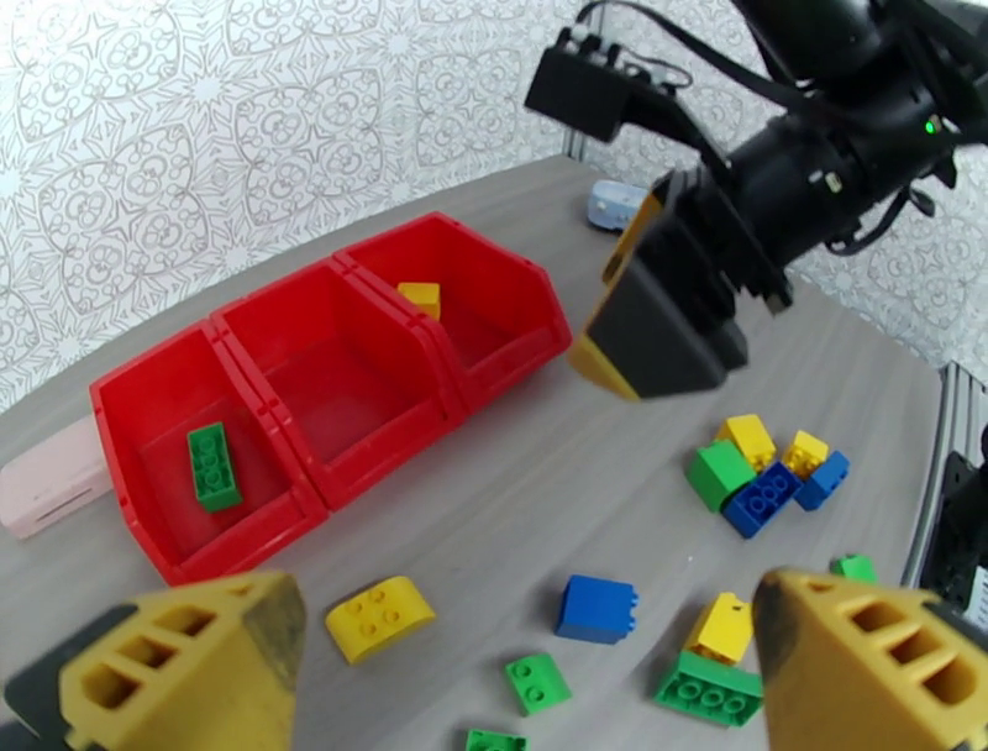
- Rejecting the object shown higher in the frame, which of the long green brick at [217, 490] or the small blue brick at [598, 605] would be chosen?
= the small blue brick
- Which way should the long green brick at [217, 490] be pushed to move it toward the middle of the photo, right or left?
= right
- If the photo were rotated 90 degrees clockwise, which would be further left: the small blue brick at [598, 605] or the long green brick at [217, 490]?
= the small blue brick
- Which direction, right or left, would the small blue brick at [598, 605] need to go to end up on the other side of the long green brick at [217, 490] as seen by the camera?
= left
